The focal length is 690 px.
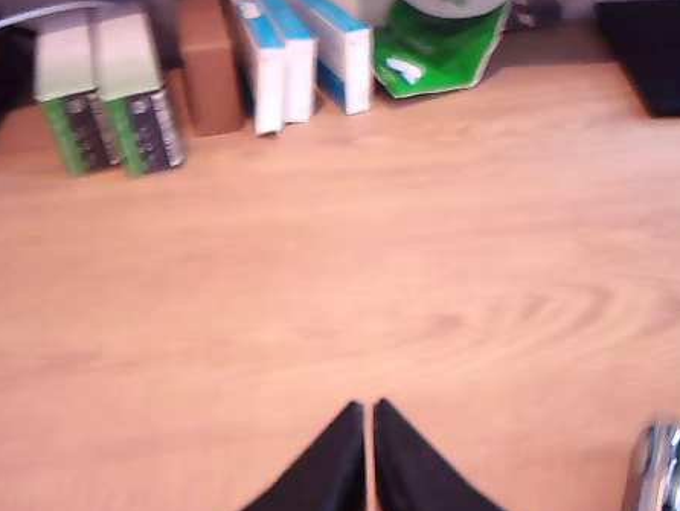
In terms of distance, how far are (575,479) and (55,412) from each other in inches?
7.43

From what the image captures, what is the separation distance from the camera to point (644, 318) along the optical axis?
0.28m

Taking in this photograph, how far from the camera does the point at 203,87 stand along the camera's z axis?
418 mm

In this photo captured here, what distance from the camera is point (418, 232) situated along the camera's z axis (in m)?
0.34

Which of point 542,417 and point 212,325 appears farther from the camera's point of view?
point 212,325

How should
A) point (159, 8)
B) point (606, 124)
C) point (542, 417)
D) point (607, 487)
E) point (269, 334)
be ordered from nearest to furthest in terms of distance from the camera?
point (607, 487), point (542, 417), point (269, 334), point (606, 124), point (159, 8)

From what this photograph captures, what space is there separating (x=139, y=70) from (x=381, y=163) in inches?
5.73

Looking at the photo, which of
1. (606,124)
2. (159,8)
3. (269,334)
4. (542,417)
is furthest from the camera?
(159,8)

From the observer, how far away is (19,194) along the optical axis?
0.39m

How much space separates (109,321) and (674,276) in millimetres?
244

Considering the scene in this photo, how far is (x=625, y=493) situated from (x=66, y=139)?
12.95 inches

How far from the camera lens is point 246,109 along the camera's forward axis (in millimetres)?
456

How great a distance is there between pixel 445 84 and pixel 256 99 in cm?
12.6

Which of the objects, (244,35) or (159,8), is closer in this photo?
(244,35)

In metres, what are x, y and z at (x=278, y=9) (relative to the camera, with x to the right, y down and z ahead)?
(-0.040, -0.160, 0.456)

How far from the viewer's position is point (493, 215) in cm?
34.2

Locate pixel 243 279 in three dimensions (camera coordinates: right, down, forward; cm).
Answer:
(-4.5, 1.1, 31.8)

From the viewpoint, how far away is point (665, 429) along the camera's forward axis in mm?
217

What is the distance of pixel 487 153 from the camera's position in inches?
15.36

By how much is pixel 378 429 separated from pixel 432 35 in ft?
1.43

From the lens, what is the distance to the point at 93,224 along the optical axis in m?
0.36

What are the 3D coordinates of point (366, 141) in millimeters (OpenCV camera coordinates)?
(16, -68, 414)

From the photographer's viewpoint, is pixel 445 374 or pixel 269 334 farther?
pixel 269 334
